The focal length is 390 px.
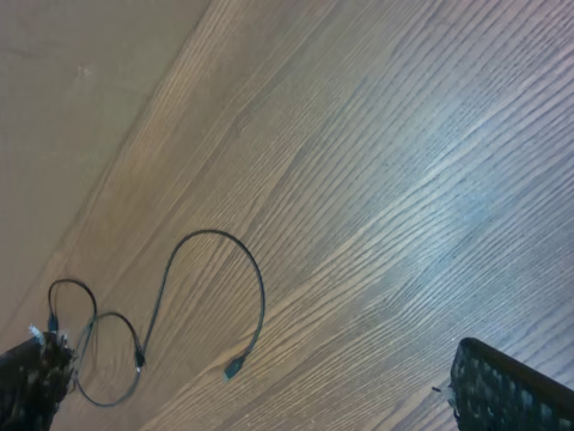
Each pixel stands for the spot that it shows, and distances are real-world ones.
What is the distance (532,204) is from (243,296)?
13.46 inches

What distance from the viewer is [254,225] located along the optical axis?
0.508 meters

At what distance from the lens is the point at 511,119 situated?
36.8 centimetres

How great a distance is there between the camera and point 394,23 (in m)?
0.418

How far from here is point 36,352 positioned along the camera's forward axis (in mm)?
78

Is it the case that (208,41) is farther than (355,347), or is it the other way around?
(208,41)

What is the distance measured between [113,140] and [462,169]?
0.522 m

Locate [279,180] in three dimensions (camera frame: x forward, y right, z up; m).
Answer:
(0.489, -0.011, 0.044)

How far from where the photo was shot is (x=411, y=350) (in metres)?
0.413

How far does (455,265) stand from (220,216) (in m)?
0.299

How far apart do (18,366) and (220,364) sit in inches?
19.69

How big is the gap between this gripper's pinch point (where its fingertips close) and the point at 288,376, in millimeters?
424

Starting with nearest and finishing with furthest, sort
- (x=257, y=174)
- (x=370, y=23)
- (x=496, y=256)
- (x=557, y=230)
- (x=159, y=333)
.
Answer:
(x=557, y=230) < (x=496, y=256) < (x=370, y=23) < (x=257, y=174) < (x=159, y=333)

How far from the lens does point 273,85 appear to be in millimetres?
492

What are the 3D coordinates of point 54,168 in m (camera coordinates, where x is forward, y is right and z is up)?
(0.593, -0.370, 0.075)

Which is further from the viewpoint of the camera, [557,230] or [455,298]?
[455,298]

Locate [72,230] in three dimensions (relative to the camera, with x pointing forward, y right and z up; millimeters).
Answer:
(710, -407, -28)

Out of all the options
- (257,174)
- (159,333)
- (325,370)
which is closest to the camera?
(325,370)

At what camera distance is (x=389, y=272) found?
1.389 ft

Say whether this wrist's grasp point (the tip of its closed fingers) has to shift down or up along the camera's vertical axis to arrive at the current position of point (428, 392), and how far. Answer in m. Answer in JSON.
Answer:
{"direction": "down", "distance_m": 0.147}

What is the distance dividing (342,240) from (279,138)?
15.0cm

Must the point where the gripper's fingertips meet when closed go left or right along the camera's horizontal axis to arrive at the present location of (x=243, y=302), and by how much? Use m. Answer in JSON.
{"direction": "left", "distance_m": 0.054}

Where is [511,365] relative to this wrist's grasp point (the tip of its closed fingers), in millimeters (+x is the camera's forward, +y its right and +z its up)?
(-16, 50, 5)

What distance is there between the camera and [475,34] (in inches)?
15.00

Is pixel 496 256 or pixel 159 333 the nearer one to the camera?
pixel 496 256

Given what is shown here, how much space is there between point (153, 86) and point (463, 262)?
0.498m

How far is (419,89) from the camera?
0.406m
